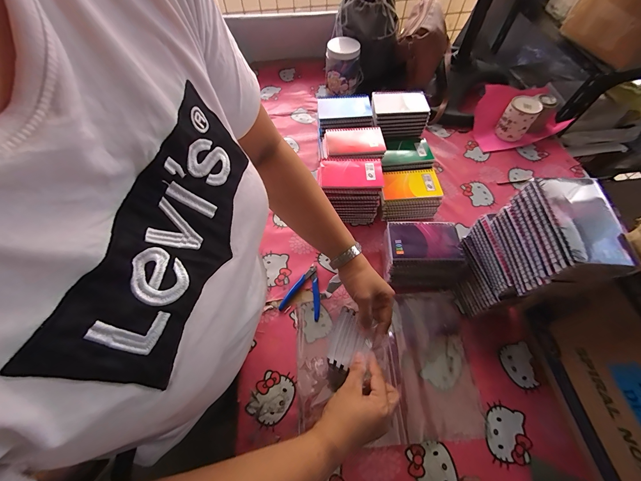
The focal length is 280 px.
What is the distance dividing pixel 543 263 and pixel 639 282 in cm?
10.3

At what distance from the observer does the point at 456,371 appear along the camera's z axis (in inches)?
20.25

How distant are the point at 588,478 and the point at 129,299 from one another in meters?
0.665

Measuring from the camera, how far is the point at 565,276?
35.1cm

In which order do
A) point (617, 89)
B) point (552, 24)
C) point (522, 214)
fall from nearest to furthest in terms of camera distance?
point (522, 214), point (552, 24), point (617, 89)

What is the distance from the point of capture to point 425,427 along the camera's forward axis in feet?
1.549

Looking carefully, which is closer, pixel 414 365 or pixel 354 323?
pixel 354 323

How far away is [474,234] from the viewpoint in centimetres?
51.9

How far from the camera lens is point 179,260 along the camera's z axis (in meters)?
0.197

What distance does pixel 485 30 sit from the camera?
1.033 m

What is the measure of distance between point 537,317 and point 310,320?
1.405ft

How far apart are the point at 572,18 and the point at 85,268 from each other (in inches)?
46.88

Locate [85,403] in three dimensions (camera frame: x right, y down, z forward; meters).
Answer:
(-0.123, 0.086, 0.146)

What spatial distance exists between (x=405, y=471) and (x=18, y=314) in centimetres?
53.7

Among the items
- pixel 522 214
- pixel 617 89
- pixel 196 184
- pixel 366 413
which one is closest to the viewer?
pixel 196 184

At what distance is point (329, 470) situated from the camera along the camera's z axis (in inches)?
11.59

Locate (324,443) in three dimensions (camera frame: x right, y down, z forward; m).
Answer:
(0.004, 0.223, 0.304)

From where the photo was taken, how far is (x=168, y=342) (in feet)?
0.597

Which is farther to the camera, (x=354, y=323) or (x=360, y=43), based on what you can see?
(x=360, y=43)

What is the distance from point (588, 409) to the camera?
0.426m

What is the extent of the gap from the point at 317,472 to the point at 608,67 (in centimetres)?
106.0

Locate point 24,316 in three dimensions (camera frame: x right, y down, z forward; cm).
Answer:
(-13.5, 3.5, 12.7)

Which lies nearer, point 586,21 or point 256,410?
point 256,410
